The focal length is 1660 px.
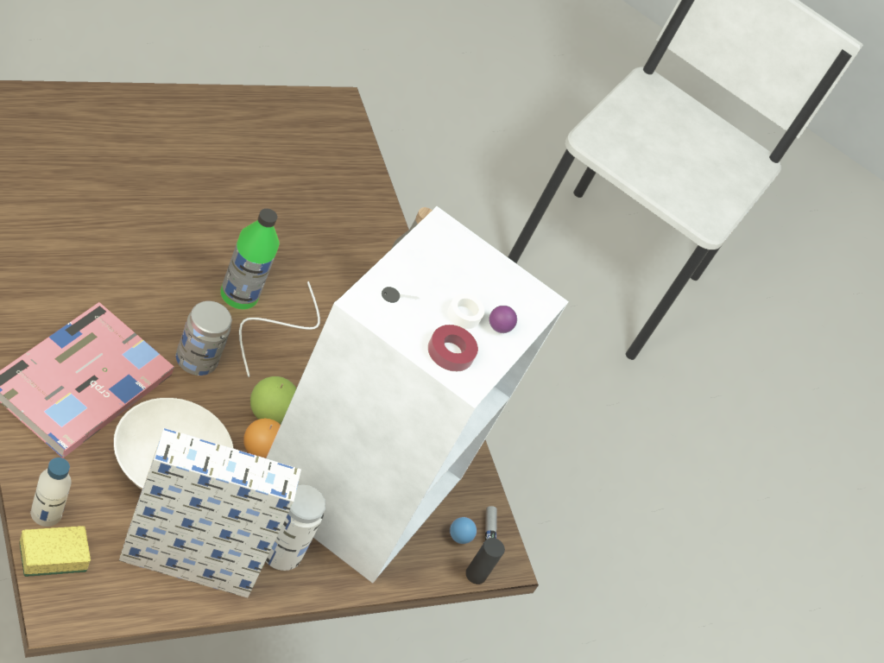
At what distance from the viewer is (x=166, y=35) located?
4310 millimetres

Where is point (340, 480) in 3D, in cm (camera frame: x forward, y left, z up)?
(248.1, 15.2, -22.3)

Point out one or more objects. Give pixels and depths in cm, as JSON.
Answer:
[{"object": "book", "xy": [81, 379], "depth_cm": 261.4}, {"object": "bottle", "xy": [251, 262], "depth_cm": 274.3}]

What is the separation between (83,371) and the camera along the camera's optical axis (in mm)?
2624

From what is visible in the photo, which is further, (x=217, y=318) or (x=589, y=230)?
(x=589, y=230)

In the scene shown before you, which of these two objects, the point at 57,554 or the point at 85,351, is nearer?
the point at 57,554

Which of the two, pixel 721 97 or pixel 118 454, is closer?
pixel 118 454

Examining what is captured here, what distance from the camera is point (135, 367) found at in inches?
104.81

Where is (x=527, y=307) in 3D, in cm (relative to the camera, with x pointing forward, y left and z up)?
(237.9, -12.2, 3.4)

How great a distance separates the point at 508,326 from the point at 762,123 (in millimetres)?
2797

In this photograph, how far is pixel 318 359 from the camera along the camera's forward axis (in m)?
2.350

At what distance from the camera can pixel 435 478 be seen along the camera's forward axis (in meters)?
2.440

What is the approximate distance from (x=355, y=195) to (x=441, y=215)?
26.67 inches

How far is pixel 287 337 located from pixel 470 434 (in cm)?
46.7

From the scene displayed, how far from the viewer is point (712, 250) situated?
4297 mm

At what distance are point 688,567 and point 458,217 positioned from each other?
3.552 ft

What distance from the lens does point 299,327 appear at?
2.849 meters

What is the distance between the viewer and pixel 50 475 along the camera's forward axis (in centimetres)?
237.8
